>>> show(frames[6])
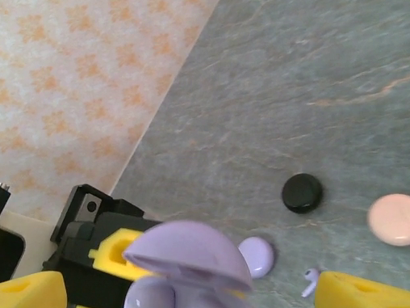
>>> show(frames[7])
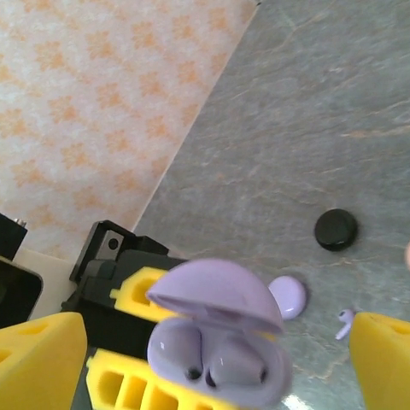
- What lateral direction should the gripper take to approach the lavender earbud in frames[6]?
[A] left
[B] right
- [B] right
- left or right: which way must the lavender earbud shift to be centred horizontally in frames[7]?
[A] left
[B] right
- [A] left
